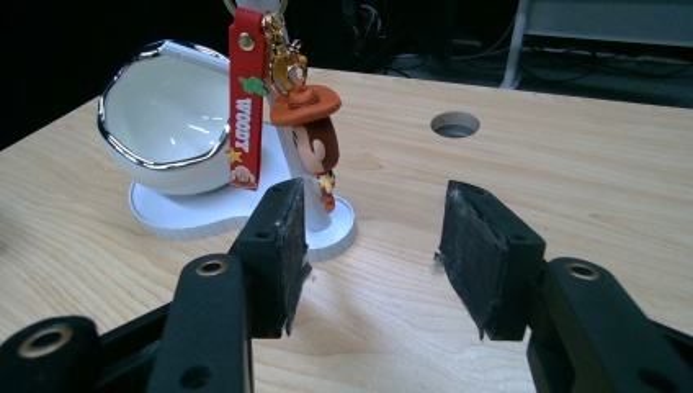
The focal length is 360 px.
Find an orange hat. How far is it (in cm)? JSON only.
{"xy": [311, 102], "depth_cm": 17.1}
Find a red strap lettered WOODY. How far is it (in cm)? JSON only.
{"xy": [245, 33], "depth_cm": 16.1}
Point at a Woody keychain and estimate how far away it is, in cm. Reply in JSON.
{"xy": [268, 61], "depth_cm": 17.1}
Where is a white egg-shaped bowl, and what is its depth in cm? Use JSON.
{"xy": [164, 97], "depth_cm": 33.2}
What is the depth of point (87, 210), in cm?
35.9
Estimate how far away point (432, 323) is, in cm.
22.3
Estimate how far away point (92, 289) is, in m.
0.284
